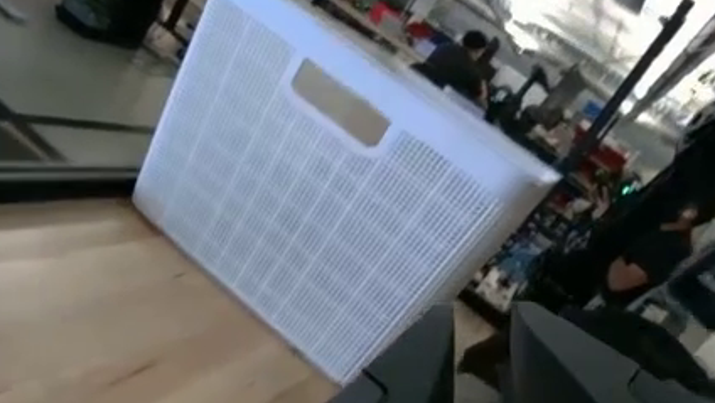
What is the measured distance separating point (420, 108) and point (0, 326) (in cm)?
27.5

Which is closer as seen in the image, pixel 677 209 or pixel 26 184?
pixel 26 184

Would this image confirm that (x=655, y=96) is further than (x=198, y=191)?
Yes

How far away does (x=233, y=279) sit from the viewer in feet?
1.527

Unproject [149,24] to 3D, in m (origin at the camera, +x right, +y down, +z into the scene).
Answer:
(-1.316, -1.129, 3.750)

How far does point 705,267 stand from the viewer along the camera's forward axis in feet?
0.761

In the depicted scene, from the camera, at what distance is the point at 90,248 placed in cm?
42.6

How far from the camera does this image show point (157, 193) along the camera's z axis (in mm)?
493

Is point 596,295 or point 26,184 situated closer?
point 26,184

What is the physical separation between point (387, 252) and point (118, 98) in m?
2.957

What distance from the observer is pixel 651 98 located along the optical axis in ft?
14.080

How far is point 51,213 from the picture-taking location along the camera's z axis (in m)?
0.441

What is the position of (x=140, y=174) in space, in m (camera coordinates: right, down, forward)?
(-0.186, -0.022, 0.503)

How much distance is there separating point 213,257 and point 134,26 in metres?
3.635

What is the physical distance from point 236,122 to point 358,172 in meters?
0.112

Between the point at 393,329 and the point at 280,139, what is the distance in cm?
16.7

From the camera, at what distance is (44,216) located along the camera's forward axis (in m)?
0.433

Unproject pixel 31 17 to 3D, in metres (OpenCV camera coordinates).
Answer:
(-1.806, -1.021, 3.349)

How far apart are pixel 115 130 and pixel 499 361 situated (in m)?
2.533

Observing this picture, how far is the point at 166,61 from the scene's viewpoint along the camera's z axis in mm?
4029

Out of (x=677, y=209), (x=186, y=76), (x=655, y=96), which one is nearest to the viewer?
(x=186, y=76)

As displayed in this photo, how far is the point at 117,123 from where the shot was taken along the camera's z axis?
273.0 cm

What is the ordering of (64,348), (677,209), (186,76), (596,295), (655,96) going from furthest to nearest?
(655,96), (596,295), (677,209), (186,76), (64,348)
